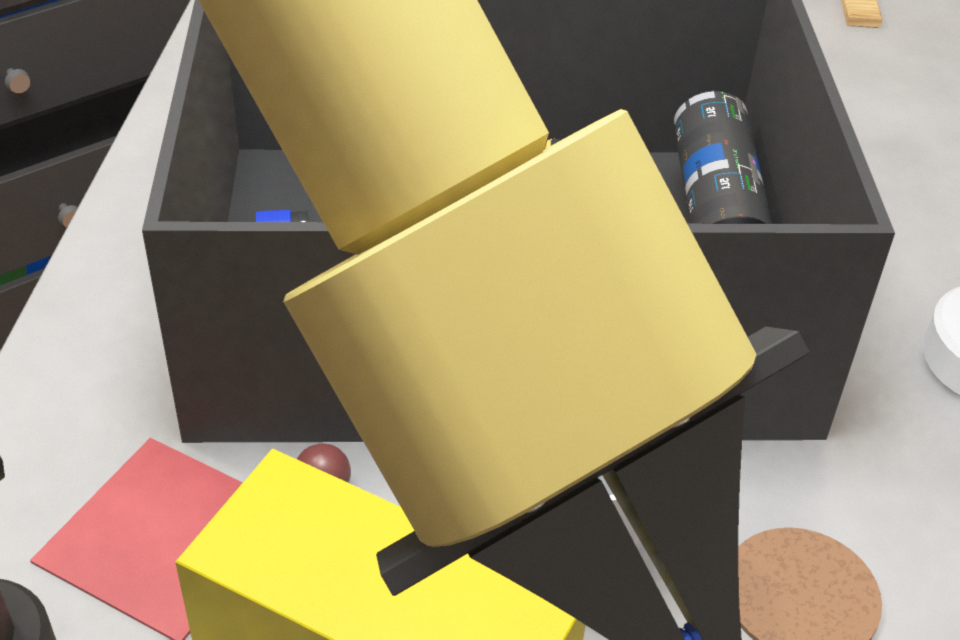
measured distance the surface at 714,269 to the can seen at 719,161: 188 millimeters.
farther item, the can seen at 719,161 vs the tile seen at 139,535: The can.
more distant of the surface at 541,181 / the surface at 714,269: The surface at 714,269.
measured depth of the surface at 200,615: 661 millimeters.
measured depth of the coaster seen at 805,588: 742 millimeters.
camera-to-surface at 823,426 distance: 818 millimeters.
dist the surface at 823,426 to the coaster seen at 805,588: 118 millimeters.
